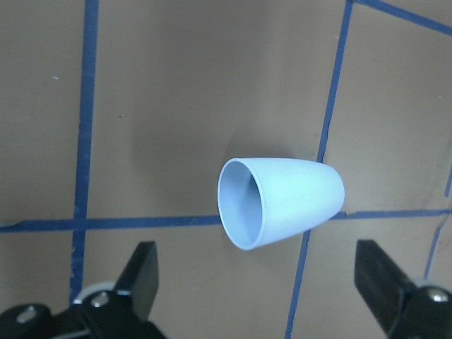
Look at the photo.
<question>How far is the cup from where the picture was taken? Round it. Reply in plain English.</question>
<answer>About 0.26 m.</answer>
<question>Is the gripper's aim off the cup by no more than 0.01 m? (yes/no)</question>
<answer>No</answer>
